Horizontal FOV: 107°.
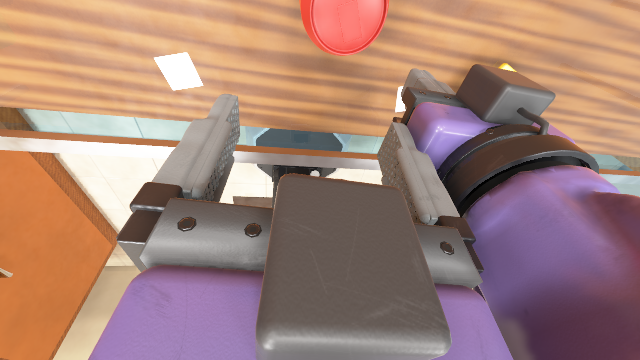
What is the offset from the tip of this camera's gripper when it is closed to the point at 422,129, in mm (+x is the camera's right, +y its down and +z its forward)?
(61, 5, -21)

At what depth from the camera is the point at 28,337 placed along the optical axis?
3.871ft

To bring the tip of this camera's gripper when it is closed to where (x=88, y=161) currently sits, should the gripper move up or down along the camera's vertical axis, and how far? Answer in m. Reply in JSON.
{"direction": "up", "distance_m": 0.071}

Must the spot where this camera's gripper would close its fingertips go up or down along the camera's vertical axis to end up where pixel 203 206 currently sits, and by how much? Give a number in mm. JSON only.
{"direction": "down", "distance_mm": 41}

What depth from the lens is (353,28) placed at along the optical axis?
0.175 m

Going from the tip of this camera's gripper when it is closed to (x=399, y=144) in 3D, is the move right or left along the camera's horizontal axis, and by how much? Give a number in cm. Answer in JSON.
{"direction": "right", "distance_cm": 4.9}

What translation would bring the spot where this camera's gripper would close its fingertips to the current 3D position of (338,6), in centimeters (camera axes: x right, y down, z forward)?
(1.6, -8.6, 1.0)

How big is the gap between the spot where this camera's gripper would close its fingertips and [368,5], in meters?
0.096

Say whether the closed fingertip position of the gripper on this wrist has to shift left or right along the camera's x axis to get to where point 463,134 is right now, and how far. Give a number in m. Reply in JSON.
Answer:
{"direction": "right", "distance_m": 0.080}

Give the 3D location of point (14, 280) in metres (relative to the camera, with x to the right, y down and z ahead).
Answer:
(-1.410, 0.464, 1.105)

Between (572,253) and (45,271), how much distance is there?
197.2cm

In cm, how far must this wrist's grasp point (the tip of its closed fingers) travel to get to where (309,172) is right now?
100.0

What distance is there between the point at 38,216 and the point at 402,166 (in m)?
1.822

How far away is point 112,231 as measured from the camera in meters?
1.795

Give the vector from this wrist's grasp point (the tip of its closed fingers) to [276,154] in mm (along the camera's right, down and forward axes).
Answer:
(-66, -7, 228)

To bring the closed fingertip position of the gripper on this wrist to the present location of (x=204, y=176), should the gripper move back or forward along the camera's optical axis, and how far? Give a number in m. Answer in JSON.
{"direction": "back", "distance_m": 0.062}

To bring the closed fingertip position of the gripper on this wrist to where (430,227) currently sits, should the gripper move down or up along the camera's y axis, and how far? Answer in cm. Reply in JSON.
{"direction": "down", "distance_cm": 5.0}

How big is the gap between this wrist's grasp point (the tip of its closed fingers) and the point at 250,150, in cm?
24.6

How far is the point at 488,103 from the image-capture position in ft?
0.427

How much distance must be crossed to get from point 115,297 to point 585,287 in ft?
9.316
